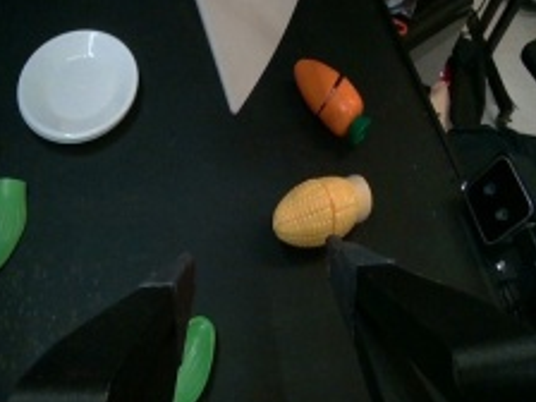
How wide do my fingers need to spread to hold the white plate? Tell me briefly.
10.1 cm
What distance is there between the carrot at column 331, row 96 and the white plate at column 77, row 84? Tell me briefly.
Close to 22.9 cm.
